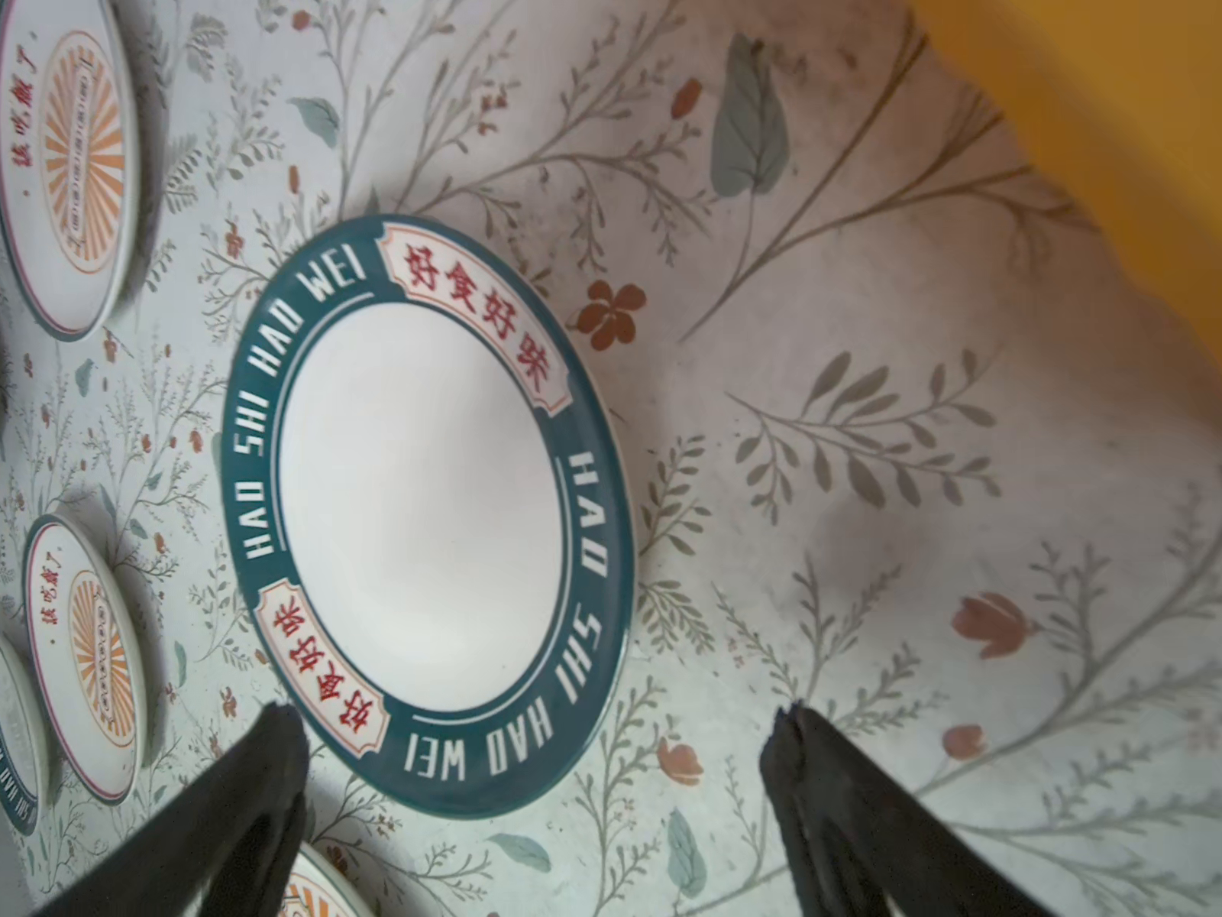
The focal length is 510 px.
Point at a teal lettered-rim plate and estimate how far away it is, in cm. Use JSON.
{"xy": [468, 762], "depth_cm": 16.7}
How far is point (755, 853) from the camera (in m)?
0.132
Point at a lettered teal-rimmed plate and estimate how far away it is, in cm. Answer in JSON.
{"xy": [4, 695], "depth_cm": 48.6}
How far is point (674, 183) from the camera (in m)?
0.124
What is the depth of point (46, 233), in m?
0.309
